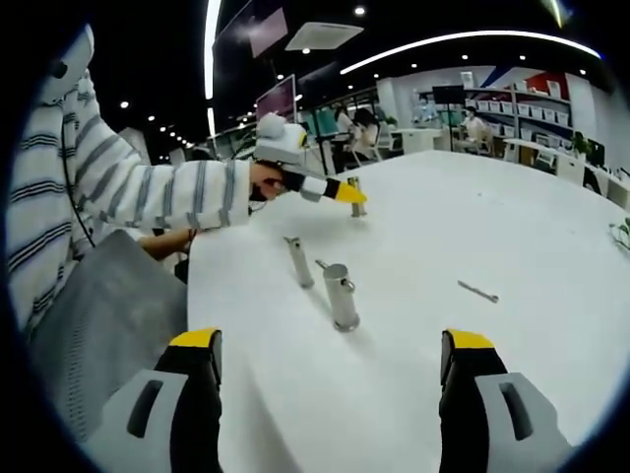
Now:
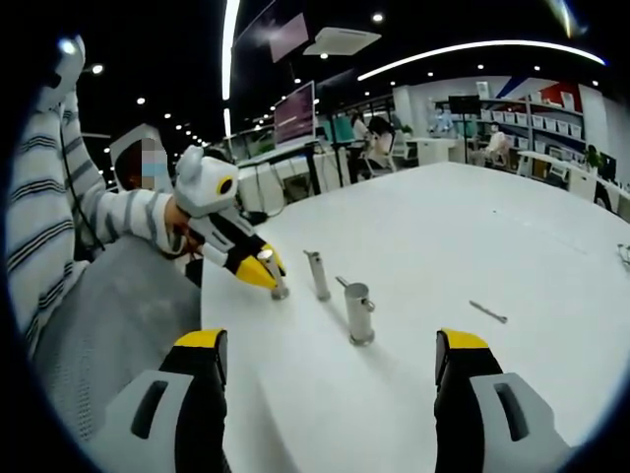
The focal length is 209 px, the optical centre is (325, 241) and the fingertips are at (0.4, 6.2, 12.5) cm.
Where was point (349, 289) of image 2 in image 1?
[328, 270]
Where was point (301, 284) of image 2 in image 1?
[283, 271]
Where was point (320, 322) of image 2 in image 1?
[304, 309]
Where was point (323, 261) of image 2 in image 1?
[303, 246]
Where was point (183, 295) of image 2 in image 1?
[171, 292]
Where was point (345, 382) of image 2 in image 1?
[331, 369]
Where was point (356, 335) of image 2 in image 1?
[340, 320]
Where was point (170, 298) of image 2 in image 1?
[159, 296]
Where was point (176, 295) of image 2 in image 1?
[165, 293]
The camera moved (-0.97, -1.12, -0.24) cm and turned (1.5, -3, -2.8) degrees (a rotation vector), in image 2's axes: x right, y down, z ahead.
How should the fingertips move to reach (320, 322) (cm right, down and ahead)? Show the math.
Match in image 1: (304, 309)
Lens distortion: small
With the camera's turn undone = (304, 309) rotated by (-1.5, 3, 2.8) degrees = (311, 314)
Disparity in x = 311 − 320 = -9 px, too small to triangulate
Depth ≈ 21.5 cm
Right of the camera ≈ -0.5 cm
Down from the camera ≈ 8.9 cm
Offset = (right, down, depth) − fingertips = (-0.5, 8.9, 21.5) − (0.4, 6.2, 12.5) = (-0.9, 2.7, 9.0) cm
Between the fingers? no
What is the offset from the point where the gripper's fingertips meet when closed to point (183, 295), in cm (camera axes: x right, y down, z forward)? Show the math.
Match in image 1: (171, 292)
Lens distortion: too large to triangulate
Depth ≈ 26.2 cm
Right of the camera ≈ -21.9 cm
Down from the camera ≈ 8.4 cm
Offset = (right, down, depth) − fingertips = (-21.9, 8.4, 26.2) − (0.4, 6.2, 12.5) = (-22.3, 2.2, 13.7) cm
Between the fingers? no
